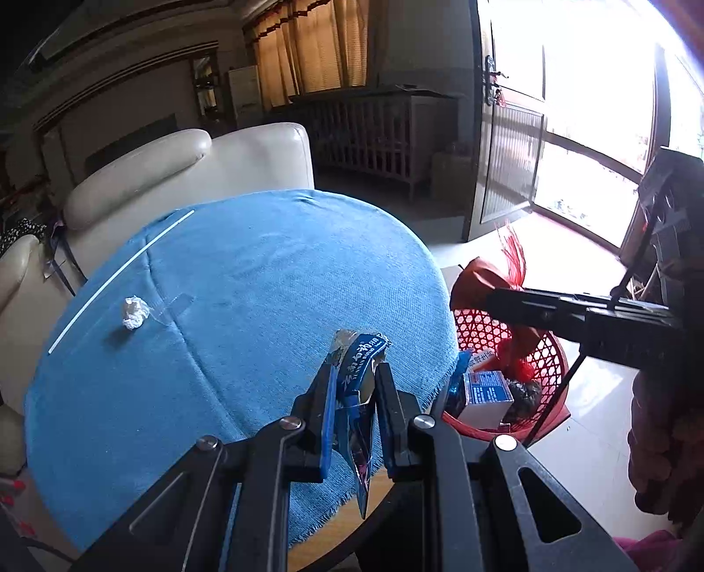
wooden crib visible? (yes/no) Answer: Yes
Do you see a cream leather sofa anywhere? (yes/no) Answer: Yes
Where in the image do you see a red plastic basket, and how far from the camera (in m)? Answer: [550, 361], 0.319 m
